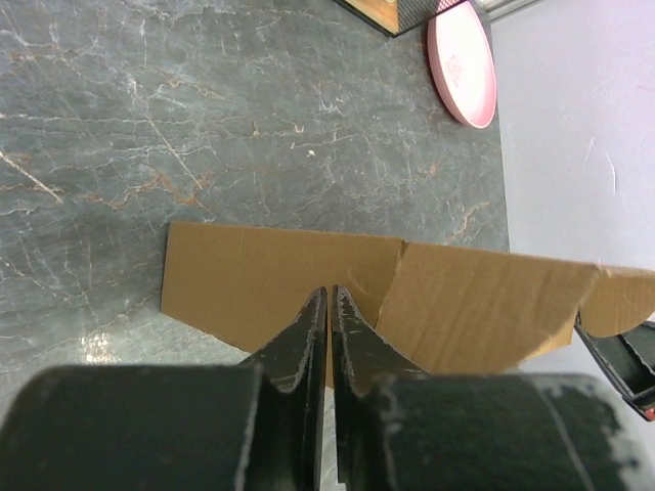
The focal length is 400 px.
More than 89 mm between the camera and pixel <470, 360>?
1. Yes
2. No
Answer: 1
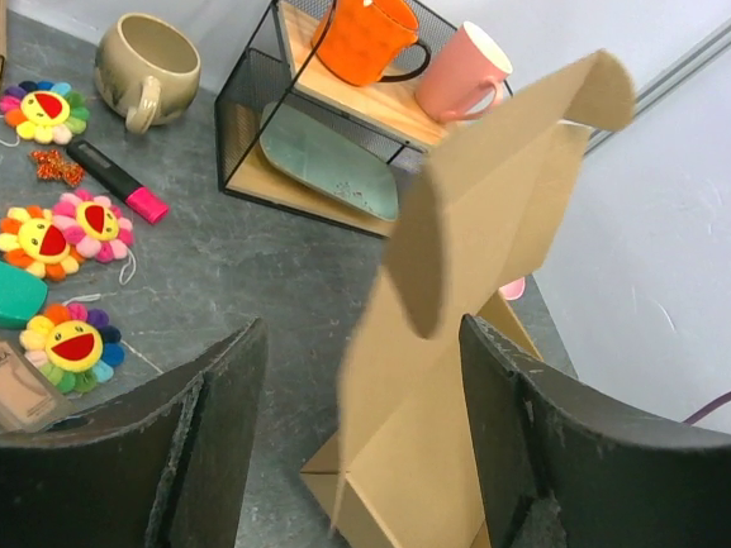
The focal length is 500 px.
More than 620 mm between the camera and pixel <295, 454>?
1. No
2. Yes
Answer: 1
